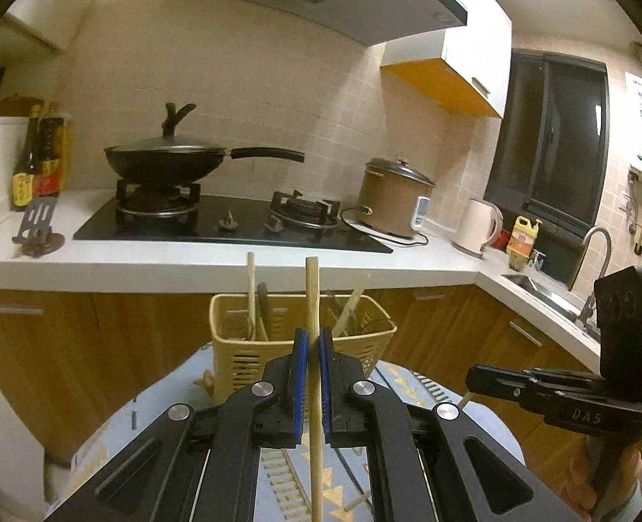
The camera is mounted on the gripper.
The z-distance from the camera to the blue patterned cloth at (280, 474) is 21.6 centimeters.
From the look of it, the sink at (541, 287) is 91.7 centimeters from the camera.
The sink at (541, 287) lies at a distance from the white counter at (184, 265) of about 133.9 centimeters.
Straight-line distance, the blue patterned cloth at (280, 474) to the point at (119, 134): 98.1 centimeters.
The brown rice cooker at (391, 199) and the yellow slotted utensil basket at (245, 361) are 77.0 centimeters apart.
Comparing how far the white counter at (184, 265) and the yellow slotted utensil basket at (245, 361) are from the camera, the farther is the white counter.
